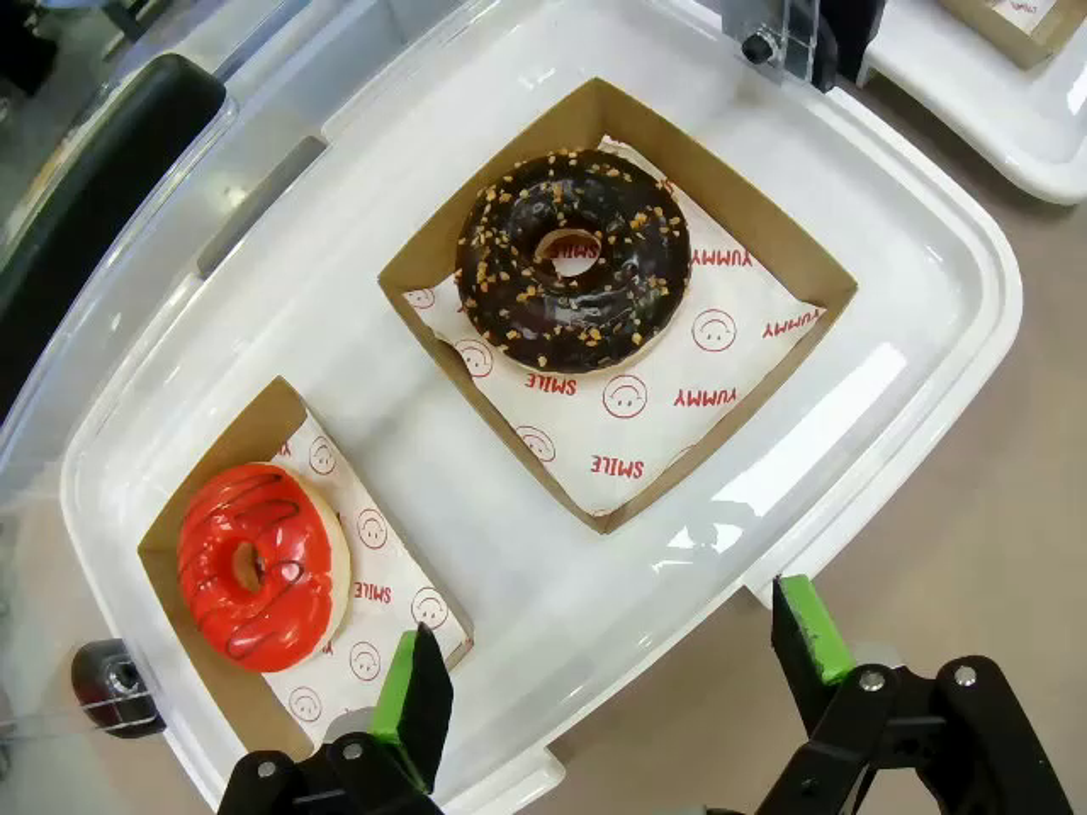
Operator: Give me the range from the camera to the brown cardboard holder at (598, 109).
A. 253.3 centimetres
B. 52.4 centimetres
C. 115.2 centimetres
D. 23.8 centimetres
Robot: D
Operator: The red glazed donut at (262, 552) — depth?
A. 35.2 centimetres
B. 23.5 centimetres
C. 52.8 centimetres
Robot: B
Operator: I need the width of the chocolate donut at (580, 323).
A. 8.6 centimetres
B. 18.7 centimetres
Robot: A
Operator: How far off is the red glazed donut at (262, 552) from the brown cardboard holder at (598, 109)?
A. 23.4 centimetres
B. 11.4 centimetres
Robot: A
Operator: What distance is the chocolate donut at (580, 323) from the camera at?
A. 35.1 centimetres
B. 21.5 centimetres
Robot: B
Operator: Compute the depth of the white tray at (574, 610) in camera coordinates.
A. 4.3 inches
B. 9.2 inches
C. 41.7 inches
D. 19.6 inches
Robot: B
